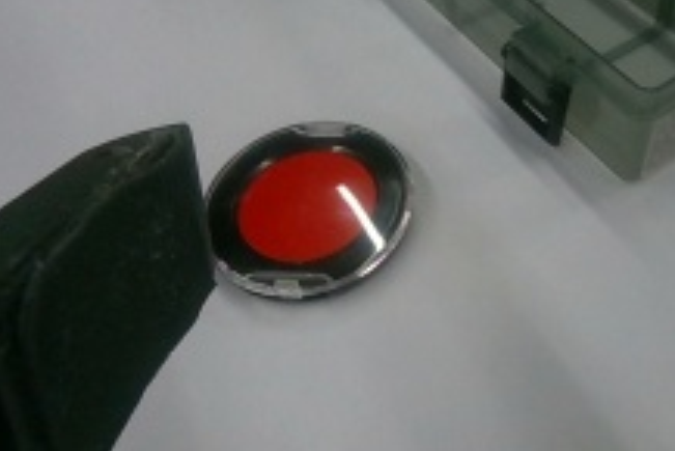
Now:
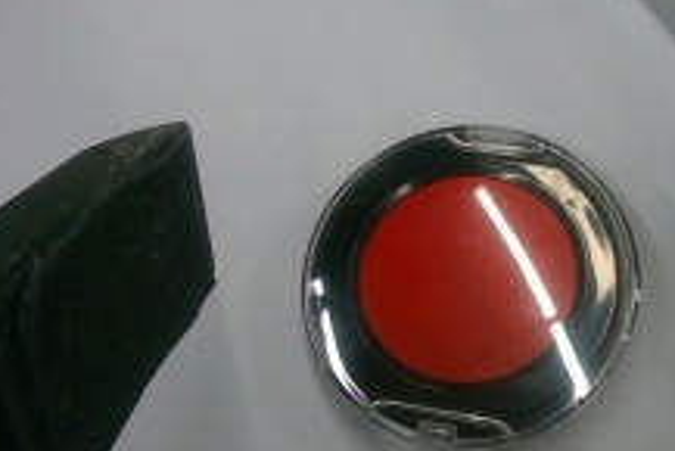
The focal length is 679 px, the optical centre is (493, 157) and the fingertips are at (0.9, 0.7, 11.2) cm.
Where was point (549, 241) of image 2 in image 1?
[360, 182]
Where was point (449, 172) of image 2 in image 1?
[296, 150]
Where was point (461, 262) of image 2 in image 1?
[305, 200]
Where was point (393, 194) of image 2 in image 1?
[259, 166]
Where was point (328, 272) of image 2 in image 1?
[217, 212]
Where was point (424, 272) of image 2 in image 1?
[280, 205]
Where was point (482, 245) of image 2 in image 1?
[318, 189]
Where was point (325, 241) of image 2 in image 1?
[215, 196]
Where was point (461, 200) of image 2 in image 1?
[305, 166]
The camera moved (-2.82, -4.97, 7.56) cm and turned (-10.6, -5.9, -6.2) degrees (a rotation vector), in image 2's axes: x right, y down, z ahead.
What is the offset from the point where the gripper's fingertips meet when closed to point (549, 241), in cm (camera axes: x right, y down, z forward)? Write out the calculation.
In image 1: (360, 182)
Lens distortion: small
With the camera's turn undone = (360, 182) rotated by (10.6, 5.9, 6.2) degrees = (435, 46)
Parallax in y = 46 - 241 = -195 px
Pixels from centre = 46 - 157 = -111 px
Depth = (focal length * move down - pixels from centre * move ahead) / parallax = (679 * (-4.97) - (-111) * 7.56) / (-195) = (-3374.63 - (-839.16)) / (-195) = -2535.47 / (-195) = 13.0 cm
Right of the camera = (x - centre x) * depth / focal length = (549 - 493) * 13.0 / 679 = 1.1 cm
Down from the camera = (y - centre y) * depth / focal length = (241 - 157) * 13.0 / 679 = 1.6 cm
Offset = (right, down, depth) - fingertips = (1.1, 1.6, 13.0) - (0.9, 0.7, 11.2) = (0.2, 0.9, 1.8) cm
Between the fingers? maybe
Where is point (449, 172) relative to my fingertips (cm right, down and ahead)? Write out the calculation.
In image 1: (296, 150)
Lens distortion: small
With the camera's turn undone = (296, 150) rotated by (10.6, 5.9, 6.2) degrees = (375, 7)
Parallax in y = 7 - 172 = -165 px
Pixels from centre = 7 - 157 = -150 px
Depth = (focal length * move down - pixels from centre * move ahead) / parallax = (679 * (-4.97) - (-150) * 7.56) / (-165) = (-3374.63 - (-1134)) / (-165) = -2240.63 / (-165) = 13.6 cm
Right of the camera = (x - centre x) * depth / focal length = (449 - 493) * 13.6 / 679 = -0.9 cm
Down from the camera = (y - centre y) * depth / focal length = (172 - 157) * 13.6 / 679 = 0.3 cm
Offset = (right, down, depth) - fingertips = (-0.9, 0.3, 13.6) - (0.9, 0.7, 11.2) = (-1.8, -0.4, 2.4) cm
Between the fingers? no
